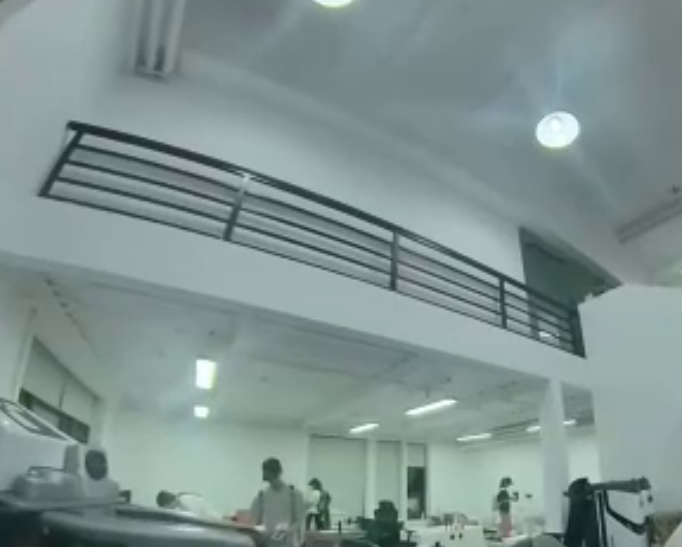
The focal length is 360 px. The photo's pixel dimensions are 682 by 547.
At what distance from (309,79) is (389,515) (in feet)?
25.843

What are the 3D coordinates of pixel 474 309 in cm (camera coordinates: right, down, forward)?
(182.0, 44.4, 468.2)

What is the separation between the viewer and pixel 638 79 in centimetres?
457.3

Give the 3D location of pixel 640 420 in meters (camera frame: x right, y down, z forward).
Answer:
(4.153, 1.887, 3.561)

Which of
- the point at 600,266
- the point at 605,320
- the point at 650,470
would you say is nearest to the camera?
the point at 650,470

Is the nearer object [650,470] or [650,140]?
[650,470]

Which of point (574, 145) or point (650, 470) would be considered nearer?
point (650, 470)

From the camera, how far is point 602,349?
4622mm

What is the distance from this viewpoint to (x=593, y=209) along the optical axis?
270.38 inches

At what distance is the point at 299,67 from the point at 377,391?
16.581 ft

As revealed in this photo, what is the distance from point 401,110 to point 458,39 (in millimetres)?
1336

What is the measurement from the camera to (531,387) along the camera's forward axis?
452.6 centimetres

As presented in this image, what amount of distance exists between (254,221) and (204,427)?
5.497 m

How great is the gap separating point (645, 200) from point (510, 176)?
3508 millimetres

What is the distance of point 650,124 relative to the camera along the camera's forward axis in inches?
199.22

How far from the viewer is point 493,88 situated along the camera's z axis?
516.1 centimetres

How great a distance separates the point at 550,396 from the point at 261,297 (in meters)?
3.981

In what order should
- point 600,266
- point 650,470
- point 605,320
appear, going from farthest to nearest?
point 600,266
point 605,320
point 650,470

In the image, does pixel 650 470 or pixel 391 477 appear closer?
pixel 650 470

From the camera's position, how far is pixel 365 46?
195.63 inches

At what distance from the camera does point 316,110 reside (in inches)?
215.33

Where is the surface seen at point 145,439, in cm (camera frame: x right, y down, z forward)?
(-436.7, 326.6, 702.3)

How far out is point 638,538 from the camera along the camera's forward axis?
7.232ft
